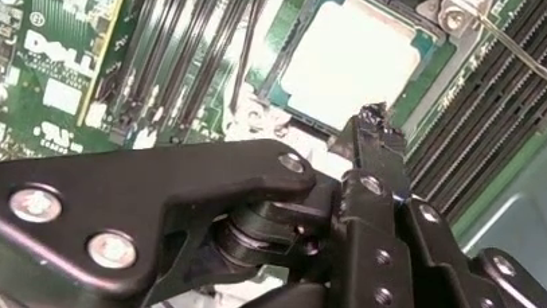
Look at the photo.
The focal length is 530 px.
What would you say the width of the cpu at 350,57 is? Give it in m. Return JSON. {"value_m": 0.04}
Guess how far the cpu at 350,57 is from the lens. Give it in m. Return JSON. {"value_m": 0.20}
